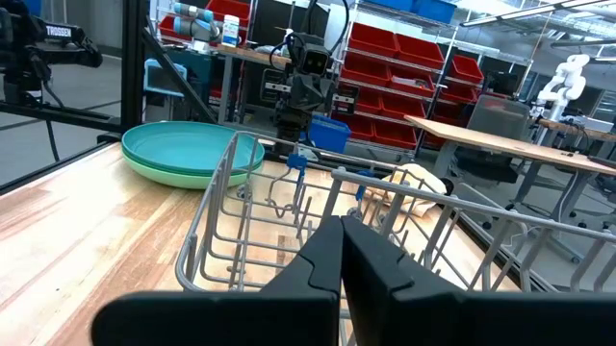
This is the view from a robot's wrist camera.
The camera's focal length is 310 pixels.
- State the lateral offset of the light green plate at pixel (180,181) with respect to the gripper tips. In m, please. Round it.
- Should be 0.21 m to the left.
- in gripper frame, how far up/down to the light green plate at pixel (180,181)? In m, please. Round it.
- It's 0.13 m down.
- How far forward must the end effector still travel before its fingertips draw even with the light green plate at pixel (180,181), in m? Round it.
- I'd say 0.36 m.
